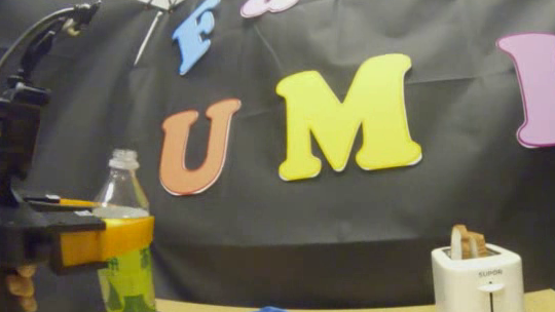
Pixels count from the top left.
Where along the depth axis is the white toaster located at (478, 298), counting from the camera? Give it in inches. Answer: 13.3 in.
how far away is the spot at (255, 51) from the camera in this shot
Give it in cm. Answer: 97.8 cm.
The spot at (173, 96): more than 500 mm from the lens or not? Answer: Yes.
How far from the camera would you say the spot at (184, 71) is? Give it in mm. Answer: 1140 mm.
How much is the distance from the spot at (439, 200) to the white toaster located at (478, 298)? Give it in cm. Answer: 28.7 cm.
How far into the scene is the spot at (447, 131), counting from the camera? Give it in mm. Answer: 615 mm.
